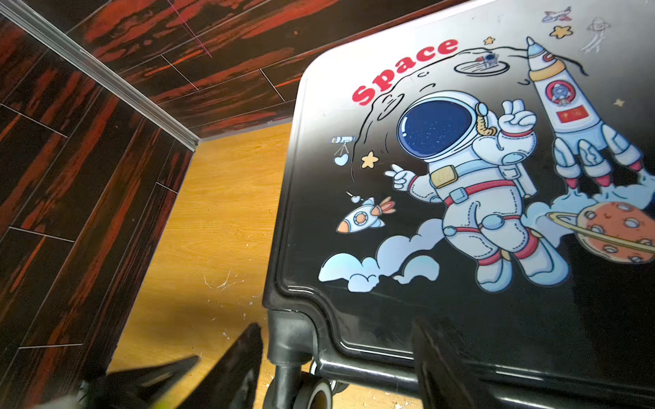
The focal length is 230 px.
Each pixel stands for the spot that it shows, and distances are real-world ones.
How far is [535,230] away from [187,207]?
803 millimetres

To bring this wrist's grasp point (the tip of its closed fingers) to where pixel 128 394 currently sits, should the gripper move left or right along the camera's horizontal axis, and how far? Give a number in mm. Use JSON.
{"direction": "left", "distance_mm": 198}

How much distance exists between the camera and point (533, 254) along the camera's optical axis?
0.165 metres

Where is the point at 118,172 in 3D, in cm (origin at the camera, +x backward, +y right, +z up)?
(-66.8, -61.2, 8.4)

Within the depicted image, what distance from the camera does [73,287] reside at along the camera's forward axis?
59.0cm

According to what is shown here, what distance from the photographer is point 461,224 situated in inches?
7.49

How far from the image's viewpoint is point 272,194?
596mm

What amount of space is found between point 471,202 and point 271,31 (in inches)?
19.63

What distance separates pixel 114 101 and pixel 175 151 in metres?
0.196

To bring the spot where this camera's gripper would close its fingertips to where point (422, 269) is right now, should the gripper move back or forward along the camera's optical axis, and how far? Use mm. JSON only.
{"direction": "forward", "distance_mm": 94}

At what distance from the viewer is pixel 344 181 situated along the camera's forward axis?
244mm

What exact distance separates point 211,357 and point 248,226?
27.5 cm

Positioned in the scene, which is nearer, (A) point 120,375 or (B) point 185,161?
(A) point 120,375

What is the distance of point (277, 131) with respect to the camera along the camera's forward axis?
2.239ft

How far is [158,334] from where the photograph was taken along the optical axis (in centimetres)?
56.6

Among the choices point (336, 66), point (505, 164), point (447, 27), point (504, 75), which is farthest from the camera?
point (336, 66)

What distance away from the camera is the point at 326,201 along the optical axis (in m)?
0.241

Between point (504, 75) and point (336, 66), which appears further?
point (336, 66)

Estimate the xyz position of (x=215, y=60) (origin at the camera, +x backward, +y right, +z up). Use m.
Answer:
(-0.552, -0.271, 0.322)

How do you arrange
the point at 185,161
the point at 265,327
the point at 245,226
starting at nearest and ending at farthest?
the point at 265,327
the point at 245,226
the point at 185,161

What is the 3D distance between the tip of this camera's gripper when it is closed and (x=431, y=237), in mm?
135

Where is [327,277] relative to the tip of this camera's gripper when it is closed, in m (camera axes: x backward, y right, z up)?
(-0.119, -0.001, -0.014)

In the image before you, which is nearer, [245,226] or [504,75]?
[504,75]

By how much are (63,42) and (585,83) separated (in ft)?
3.045

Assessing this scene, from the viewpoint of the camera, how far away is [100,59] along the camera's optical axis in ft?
1.935

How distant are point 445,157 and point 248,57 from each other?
51.8cm

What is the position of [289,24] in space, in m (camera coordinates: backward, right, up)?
(-0.459, -0.077, 0.335)
